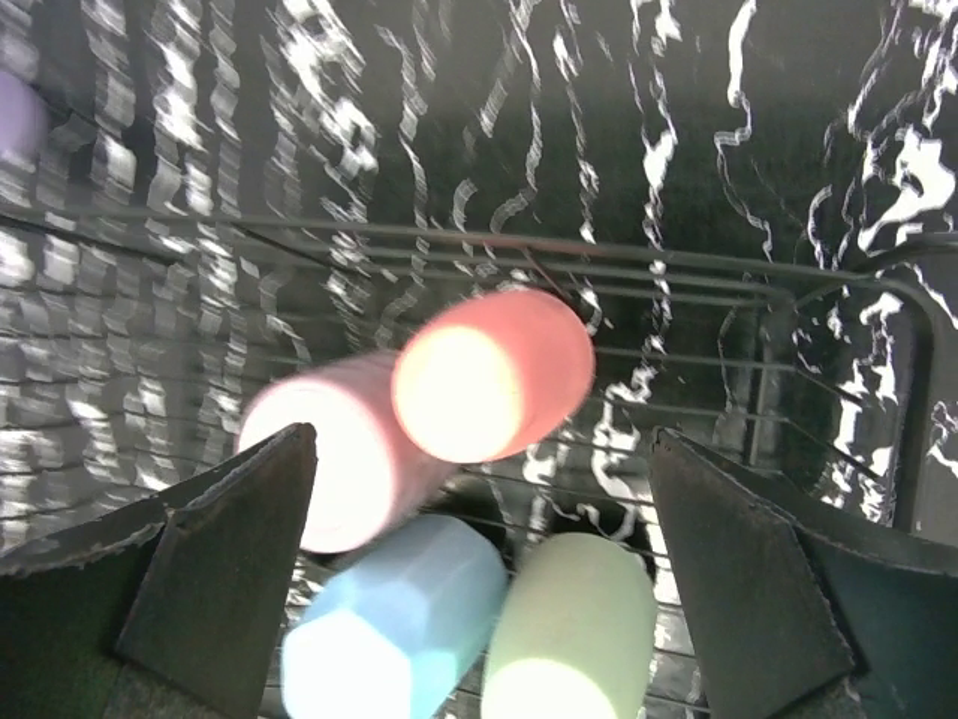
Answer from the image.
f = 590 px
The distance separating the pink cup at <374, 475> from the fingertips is 5in.
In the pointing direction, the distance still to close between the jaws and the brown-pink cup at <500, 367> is 2in.
